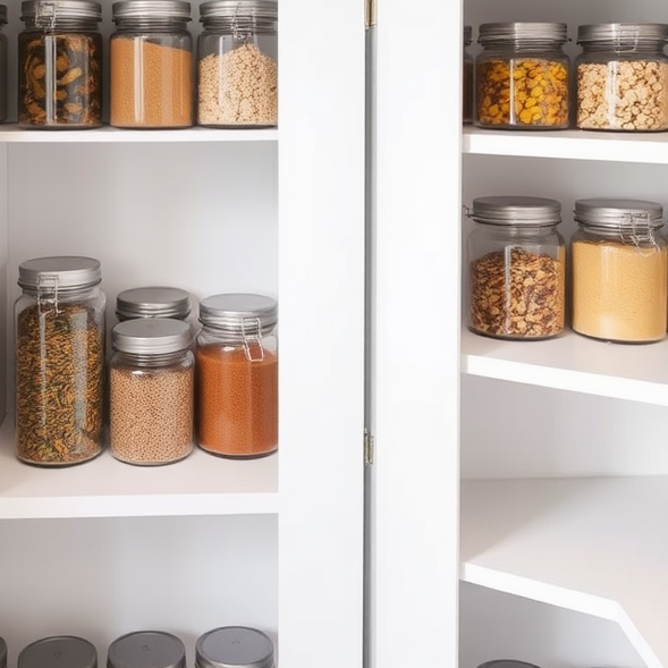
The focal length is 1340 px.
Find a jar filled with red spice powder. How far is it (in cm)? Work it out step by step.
Position in the image: (236, 374)
Edge pixels: (236, 292), (236, 456)
Size in the image = 456 - 292 = 164 px
Real size ≈ 17.8 cm
Distance from the camera = focal length · real size / size in the image = 1340 · 17.8 / 164 = 145.4 cm
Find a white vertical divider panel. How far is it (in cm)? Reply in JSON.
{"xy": [322, 408], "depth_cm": 137.3}
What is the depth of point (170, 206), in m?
1.62
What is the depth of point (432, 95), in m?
1.28
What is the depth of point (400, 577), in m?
1.31
